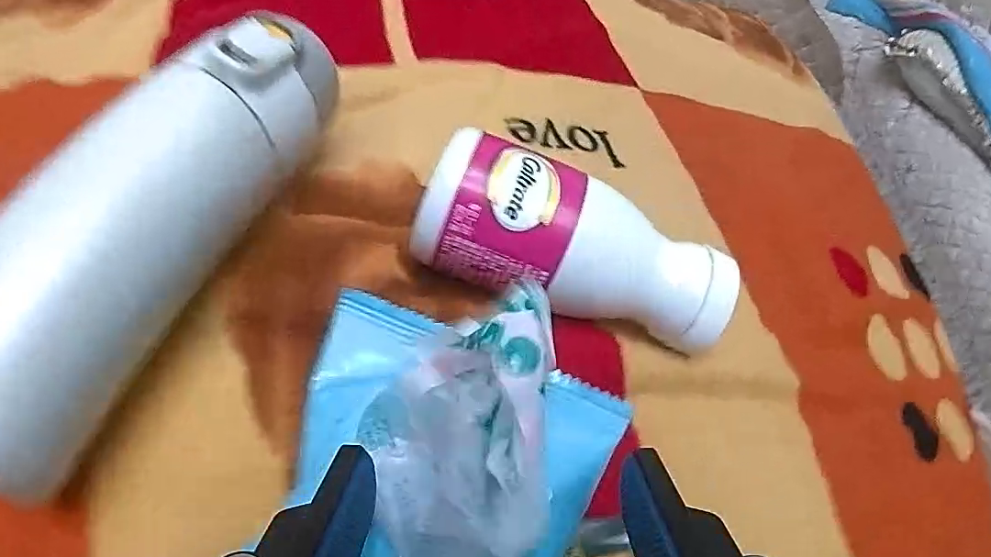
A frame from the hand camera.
Question: Would the horizontal pixel coordinate of the centre be larger than that of the tall white bottle at pixel [12, 362]?
Answer: yes

Question: If the camera had to face the tall white bottle at pixel [12, 362] squarely, which way would it rotate, right or left?
Answer: left

